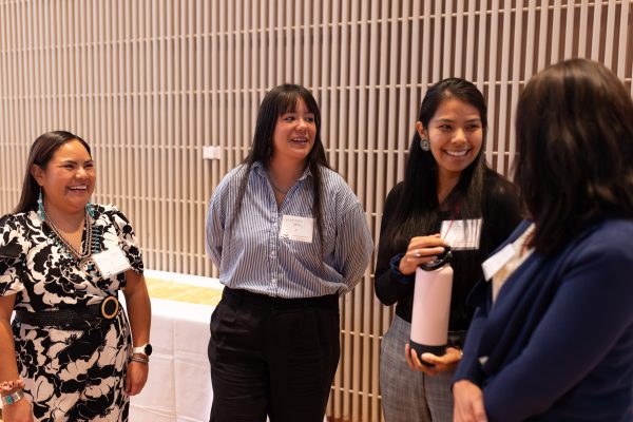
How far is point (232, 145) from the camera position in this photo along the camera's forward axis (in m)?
3.83

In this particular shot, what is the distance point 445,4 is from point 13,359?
8.79 ft

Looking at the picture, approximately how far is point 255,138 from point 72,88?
296 centimetres

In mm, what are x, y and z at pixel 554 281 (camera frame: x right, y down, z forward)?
(451, 133, 1046)

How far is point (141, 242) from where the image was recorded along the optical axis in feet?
14.1

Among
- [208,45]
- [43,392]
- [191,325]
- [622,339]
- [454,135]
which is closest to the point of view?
[622,339]

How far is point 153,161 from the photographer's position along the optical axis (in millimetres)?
4199

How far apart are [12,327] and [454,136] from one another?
169 centimetres

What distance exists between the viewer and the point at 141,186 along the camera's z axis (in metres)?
4.26

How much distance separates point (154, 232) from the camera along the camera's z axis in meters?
4.25

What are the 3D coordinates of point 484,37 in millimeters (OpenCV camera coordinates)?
(906, -934, 2969)

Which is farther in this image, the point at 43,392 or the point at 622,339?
the point at 43,392

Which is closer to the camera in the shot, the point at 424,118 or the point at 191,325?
the point at 424,118

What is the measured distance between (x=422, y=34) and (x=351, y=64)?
0.45 meters

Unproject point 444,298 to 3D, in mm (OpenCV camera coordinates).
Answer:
(339, 230, 1458)

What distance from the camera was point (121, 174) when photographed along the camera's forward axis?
4344 millimetres

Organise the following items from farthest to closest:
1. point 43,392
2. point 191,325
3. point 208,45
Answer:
point 208,45
point 191,325
point 43,392

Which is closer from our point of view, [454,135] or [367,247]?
[454,135]

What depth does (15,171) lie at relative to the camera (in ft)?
15.7

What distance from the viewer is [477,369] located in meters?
1.21

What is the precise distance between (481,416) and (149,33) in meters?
3.78

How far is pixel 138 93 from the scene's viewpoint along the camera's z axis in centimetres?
418

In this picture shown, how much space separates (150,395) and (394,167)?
1929 mm
